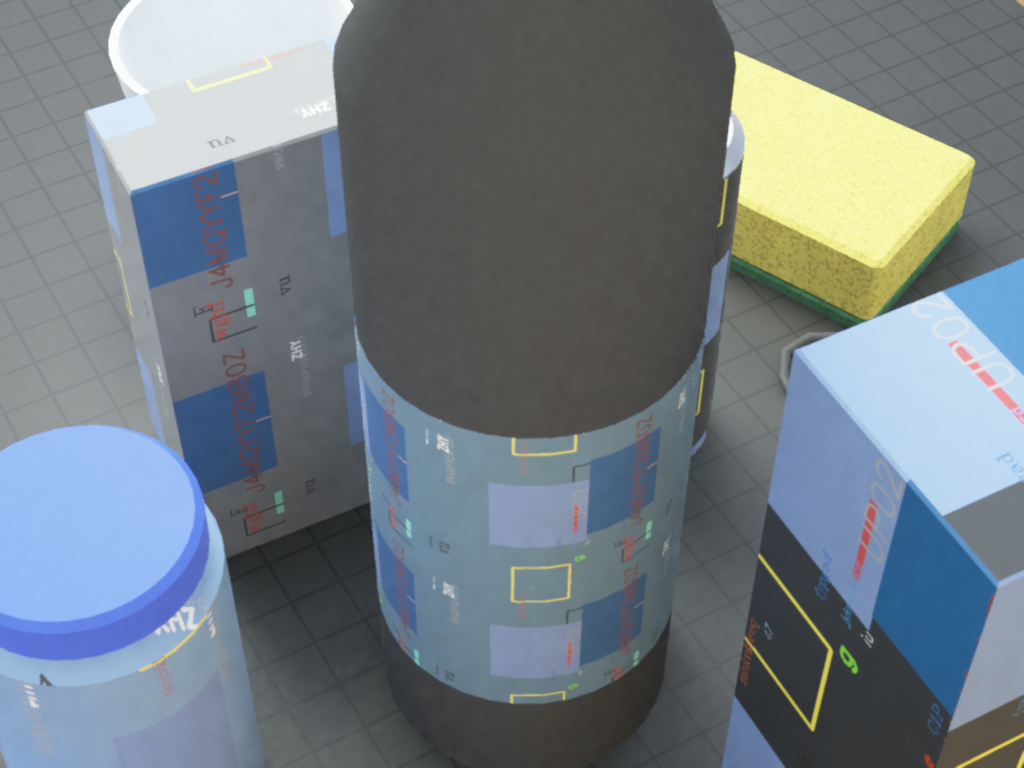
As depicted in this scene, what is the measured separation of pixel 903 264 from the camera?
0.656 m

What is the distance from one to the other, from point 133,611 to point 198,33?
308 mm

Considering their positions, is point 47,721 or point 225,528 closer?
point 47,721

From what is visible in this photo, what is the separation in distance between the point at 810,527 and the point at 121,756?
7.10 inches

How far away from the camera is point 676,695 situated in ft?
1.835

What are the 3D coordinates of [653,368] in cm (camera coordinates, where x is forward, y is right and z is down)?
(42.2, 3.3, -0.4)

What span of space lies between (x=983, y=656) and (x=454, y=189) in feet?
0.483

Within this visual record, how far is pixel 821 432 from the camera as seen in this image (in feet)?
1.329

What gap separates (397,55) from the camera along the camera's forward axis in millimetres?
371

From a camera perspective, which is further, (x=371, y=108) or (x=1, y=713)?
(x=1, y=713)

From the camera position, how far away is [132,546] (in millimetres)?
432

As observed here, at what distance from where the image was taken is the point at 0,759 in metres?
0.544

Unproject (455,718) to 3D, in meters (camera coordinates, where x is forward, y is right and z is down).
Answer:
(0.526, -0.016, 0.097)

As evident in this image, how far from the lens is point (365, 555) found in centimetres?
59.4

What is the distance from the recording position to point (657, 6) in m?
0.366

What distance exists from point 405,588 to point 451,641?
1.9cm

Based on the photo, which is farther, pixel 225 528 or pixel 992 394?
pixel 225 528

